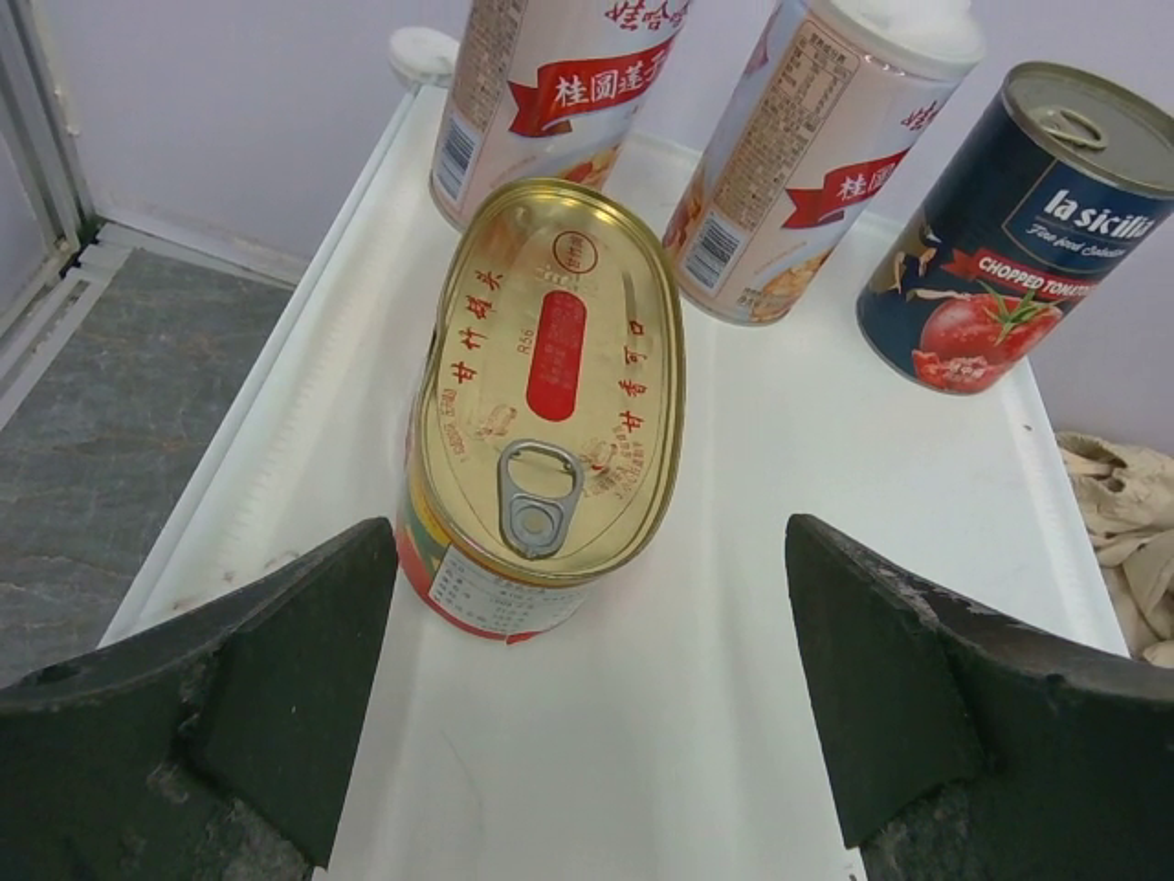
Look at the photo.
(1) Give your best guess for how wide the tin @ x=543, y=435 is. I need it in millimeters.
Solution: 69 millimeters or so.
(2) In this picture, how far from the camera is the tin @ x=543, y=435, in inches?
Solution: 7.3 inches, roughly.
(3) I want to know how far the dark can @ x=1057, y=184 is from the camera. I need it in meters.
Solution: The dark can @ x=1057, y=184 sits about 0.232 meters away.
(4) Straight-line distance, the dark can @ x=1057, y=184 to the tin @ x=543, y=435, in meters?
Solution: Approximately 0.190 meters.
